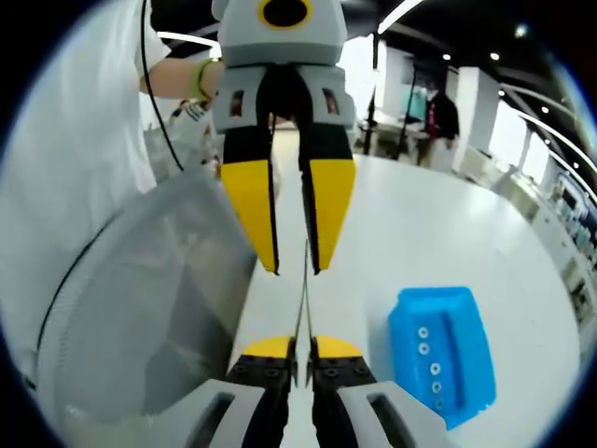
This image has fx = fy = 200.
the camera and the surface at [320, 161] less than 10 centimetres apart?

Yes

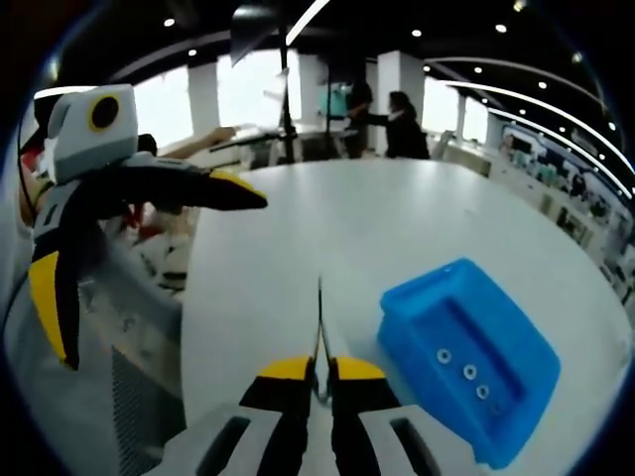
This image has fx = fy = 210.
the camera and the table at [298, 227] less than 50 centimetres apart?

Yes

